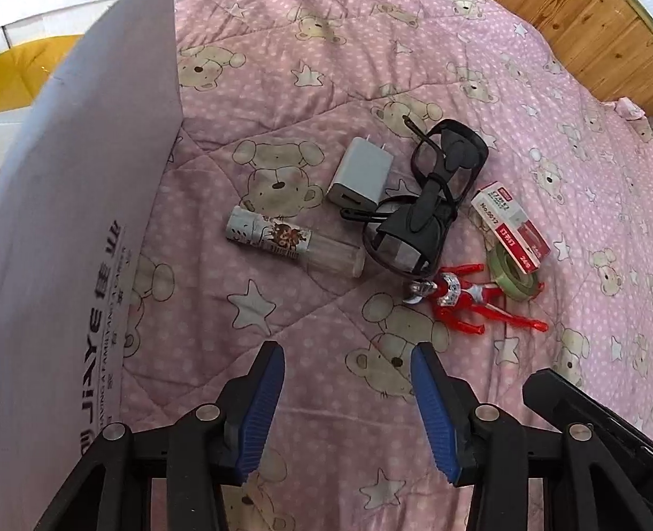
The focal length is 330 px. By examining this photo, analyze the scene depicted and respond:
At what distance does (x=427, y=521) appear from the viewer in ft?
0.498

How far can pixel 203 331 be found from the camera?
16.2cm

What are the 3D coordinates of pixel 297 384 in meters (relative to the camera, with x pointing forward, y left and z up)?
(0.167, 0.016, -0.063)

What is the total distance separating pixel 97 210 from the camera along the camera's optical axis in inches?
4.14

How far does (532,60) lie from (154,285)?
1.801ft

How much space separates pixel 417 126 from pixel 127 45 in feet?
0.702

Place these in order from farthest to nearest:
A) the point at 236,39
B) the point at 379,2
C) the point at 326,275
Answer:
the point at 379,2
the point at 236,39
the point at 326,275

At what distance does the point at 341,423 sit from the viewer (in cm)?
16.5

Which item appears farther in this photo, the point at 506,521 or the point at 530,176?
the point at 530,176

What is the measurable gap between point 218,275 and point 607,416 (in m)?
0.206

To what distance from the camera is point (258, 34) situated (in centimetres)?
24.1

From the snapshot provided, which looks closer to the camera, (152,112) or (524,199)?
(152,112)

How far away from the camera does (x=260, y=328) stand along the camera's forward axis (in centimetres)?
17.0

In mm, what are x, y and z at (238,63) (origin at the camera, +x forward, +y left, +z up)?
(224, 74, 163)

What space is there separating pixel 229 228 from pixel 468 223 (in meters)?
0.167

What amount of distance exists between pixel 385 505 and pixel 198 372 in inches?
5.15

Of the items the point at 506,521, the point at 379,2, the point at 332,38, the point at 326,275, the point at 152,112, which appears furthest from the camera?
the point at 379,2

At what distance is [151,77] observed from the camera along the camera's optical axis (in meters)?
0.123

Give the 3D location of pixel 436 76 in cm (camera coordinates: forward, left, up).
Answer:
(27.7, -10.8, 19.0)

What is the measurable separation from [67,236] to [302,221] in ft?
0.438

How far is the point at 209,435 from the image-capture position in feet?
0.234

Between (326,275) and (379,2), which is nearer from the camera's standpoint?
(326,275)

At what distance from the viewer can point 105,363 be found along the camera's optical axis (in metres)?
0.122
